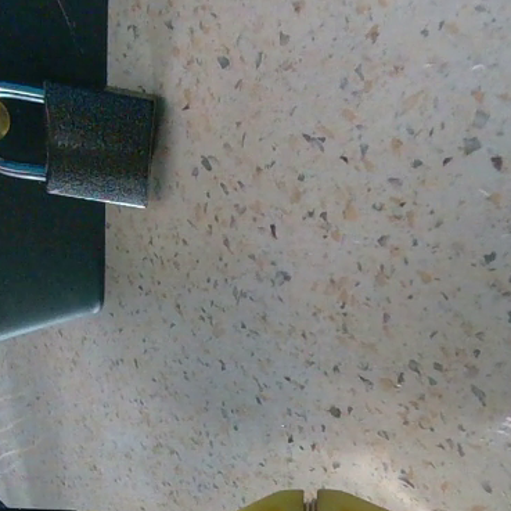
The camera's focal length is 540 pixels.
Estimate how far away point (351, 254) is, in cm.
12.0
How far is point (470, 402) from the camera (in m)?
0.110
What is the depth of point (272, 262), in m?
0.140
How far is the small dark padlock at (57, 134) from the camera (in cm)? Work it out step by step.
Actual size ≈ 2.9 cm
Edge pixels: (48, 191), (65, 86)
Apparent size = sqrt((65 - 48)^2 + (191 - 86)^2) = 106 px
Distance from the camera = focal length * actual size / apparent size = 540 * 2.9 / 106 = 14.8 cm
